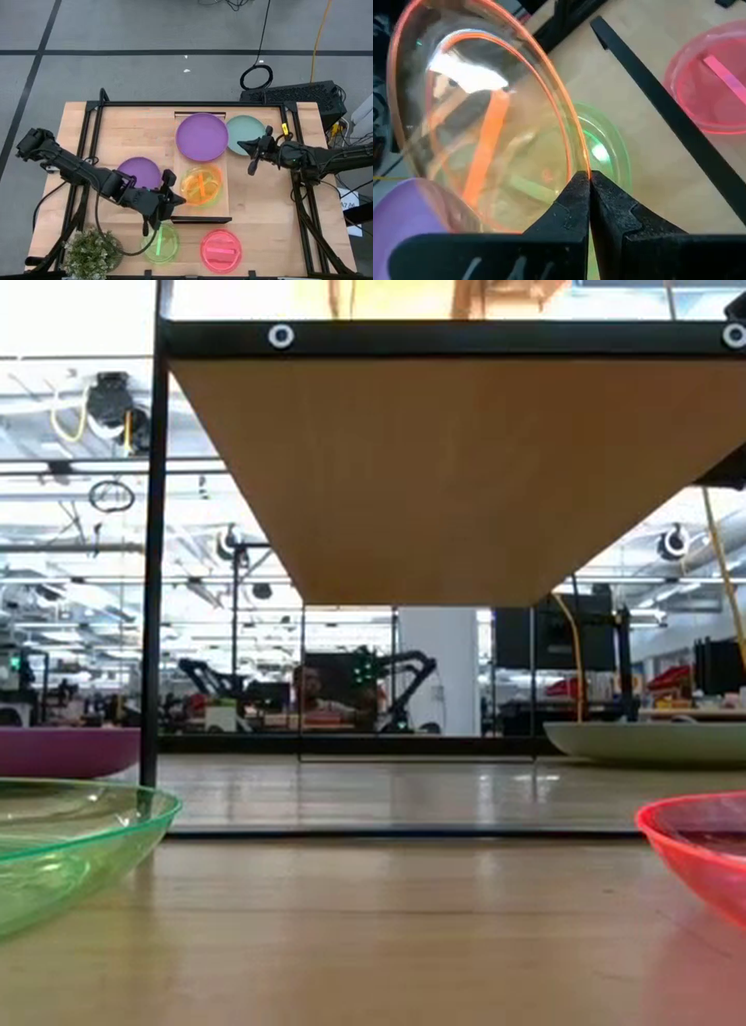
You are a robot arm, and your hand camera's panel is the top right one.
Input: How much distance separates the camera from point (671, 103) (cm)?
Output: around 14.2 cm
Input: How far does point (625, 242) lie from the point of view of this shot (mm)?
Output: around 59 mm
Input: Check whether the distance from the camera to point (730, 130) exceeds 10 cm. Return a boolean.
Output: true
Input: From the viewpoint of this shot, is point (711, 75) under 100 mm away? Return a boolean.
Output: false
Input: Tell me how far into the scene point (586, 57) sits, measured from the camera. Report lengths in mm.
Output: around 484 mm
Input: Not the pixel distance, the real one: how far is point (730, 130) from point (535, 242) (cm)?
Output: around 32.0 cm
